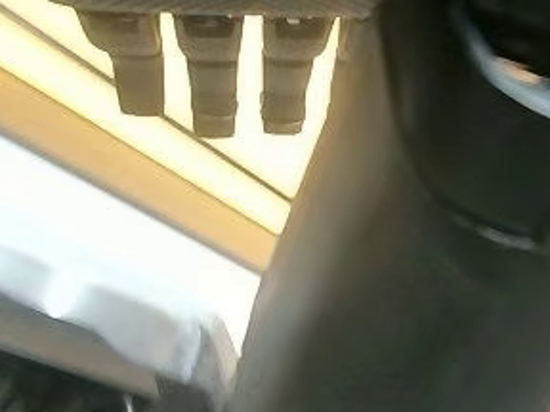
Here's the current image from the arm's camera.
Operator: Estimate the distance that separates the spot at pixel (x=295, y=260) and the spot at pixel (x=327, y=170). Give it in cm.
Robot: Roughly 1.3 centimetres
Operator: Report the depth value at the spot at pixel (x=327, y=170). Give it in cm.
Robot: Roughly 6.4 centimetres
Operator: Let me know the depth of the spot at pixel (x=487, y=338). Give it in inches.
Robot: Roughly 2.4 inches
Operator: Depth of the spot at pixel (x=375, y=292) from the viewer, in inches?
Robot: Roughly 2.4 inches
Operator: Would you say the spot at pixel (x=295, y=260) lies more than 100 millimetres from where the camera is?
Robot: No
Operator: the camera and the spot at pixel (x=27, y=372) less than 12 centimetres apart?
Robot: No
